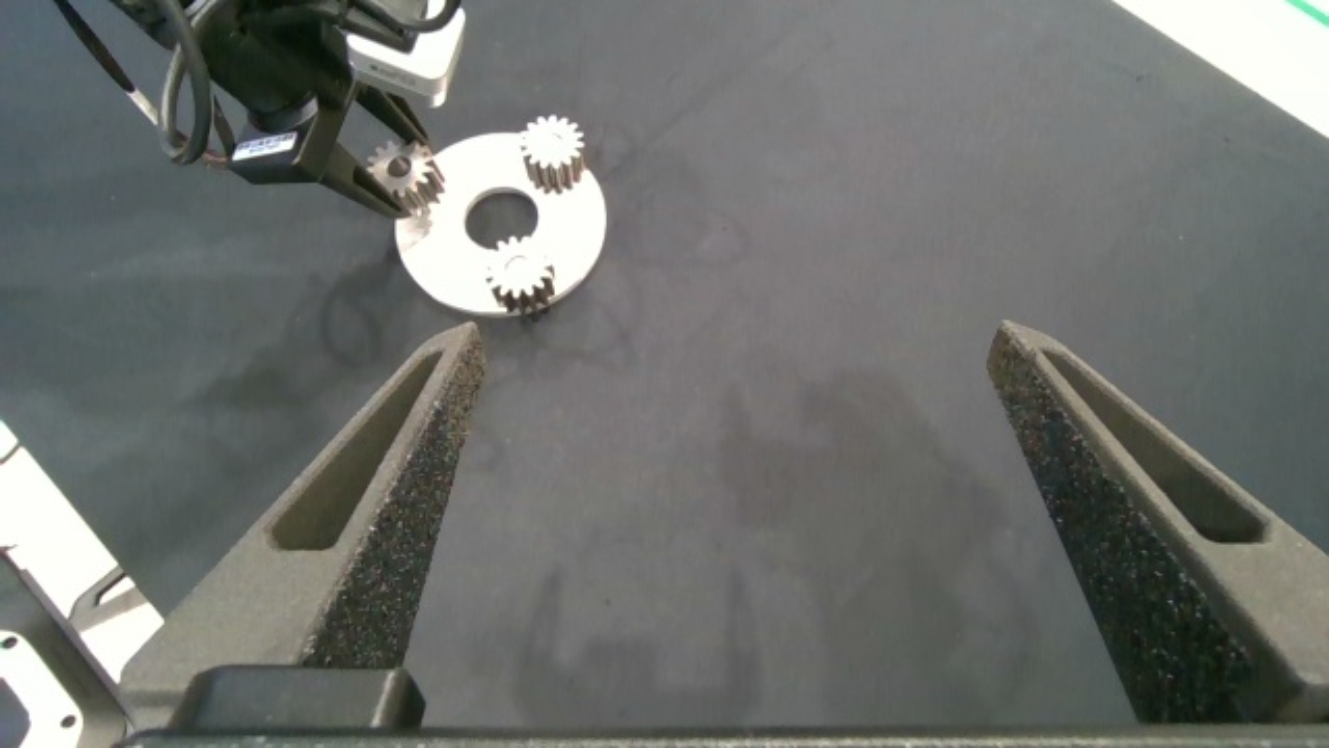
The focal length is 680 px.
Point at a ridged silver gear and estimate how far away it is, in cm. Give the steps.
Location: (520, 277)
Edge pixels: (509, 310), (533, 248)
Span in the image = √((533 - 509)² + (310 - 248)²) = 66 px
True span ≈ 4.1 cm
Depth = focal length · true span / span in the image = 680 · 4.1 / 66 = 42.2 cm
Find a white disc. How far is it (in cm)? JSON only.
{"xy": [482, 165], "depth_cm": 46.2}
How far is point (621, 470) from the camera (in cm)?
40.1
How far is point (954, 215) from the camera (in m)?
0.475
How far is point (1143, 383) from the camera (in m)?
0.439
